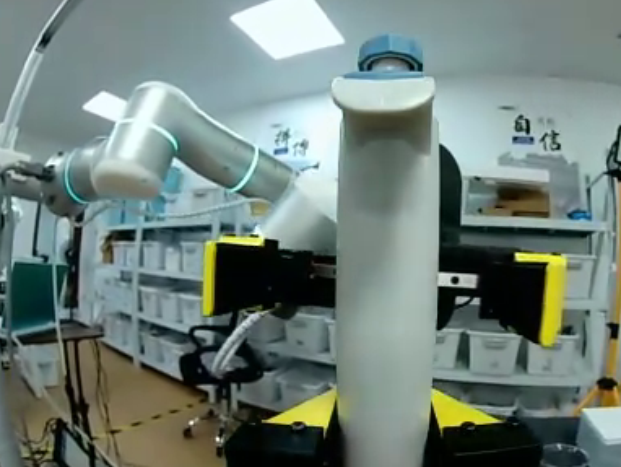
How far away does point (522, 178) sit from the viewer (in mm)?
1619

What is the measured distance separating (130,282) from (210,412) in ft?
6.221

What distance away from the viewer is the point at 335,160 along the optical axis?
2706mm

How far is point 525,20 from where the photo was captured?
59.94 inches

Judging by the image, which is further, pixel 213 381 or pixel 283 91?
pixel 283 91

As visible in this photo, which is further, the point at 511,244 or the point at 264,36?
the point at 264,36

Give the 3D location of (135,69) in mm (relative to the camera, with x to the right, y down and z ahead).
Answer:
(-1698, -1521, 2637)

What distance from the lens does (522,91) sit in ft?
6.760

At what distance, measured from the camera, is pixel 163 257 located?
9.592 ft

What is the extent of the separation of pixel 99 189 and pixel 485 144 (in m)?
2.346

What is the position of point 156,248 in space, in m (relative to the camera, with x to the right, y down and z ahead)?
(-1.421, 0.101, 2.931)

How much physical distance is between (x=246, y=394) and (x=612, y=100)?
3.517 meters

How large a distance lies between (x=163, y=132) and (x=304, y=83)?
2.633 metres

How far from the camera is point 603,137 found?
1711mm

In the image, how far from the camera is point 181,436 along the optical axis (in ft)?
5.638

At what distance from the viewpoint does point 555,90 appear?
1.935 m

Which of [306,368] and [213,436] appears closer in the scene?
[213,436]

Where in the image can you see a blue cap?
(390, 52)
